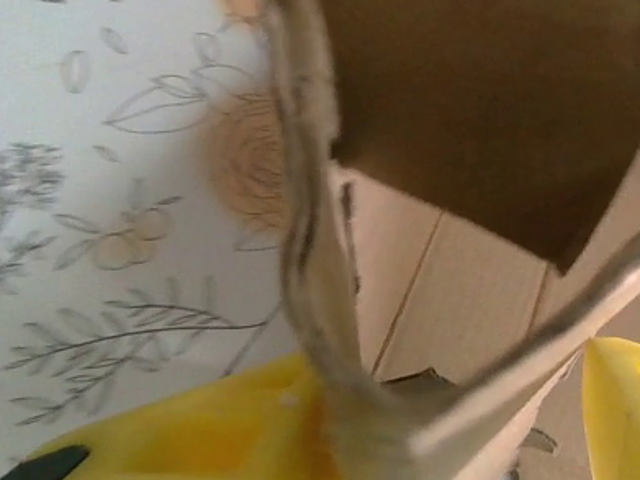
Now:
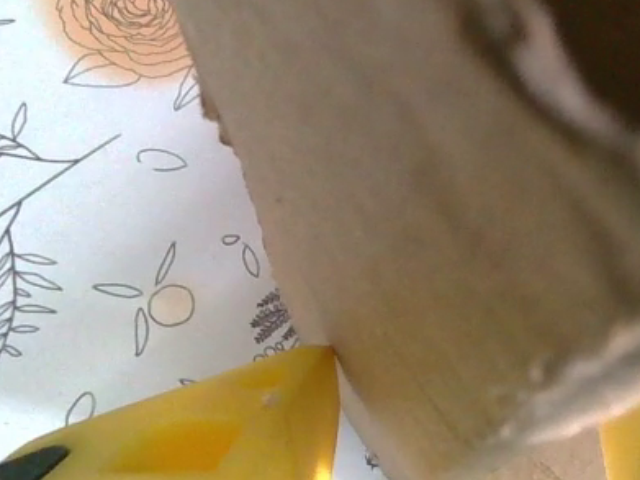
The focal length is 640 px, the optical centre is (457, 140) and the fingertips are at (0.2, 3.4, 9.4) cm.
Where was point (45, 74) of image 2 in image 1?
[220, 245]
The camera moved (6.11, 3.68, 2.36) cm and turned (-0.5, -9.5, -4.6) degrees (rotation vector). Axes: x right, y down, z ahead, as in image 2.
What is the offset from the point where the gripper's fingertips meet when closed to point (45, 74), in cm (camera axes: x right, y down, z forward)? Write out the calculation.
Same point in image 1: (220, 245)
Lens distortion: small
With the camera's turn undone = (220, 245) rotated by (0.5, 9.5, 4.6) degrees = (328, 220)
Shift in x = 328 - 45 = 283 px
Pixels from centre = 328 - 457 = -129 px
Depth = (focal length × move right - pixels from centre × move ahead) / shift = (640 × 6.11 - (-129) × 2.36) / 283 = (3910.4 - (-304.44)) / 283 = 4214.84 / 283 = 14.9 cm
Right of the camera = (x - centre x) × depth / focal length = (45 - 457) × 14.9 / 640 = -9.6 cm
Down from the camera = (y - centre y) × depth / focal length = (74 - 140) × 14.9 / 640 = -1.5 cm
From the fingertips = (right, down, depth) - fingertips = (-9.6, -1.5, 14.9) - (0.2, 3.4, 9.4) = (-9.8, -4.9, 5.5) cm
Would the fingertips close on that exact spot? no
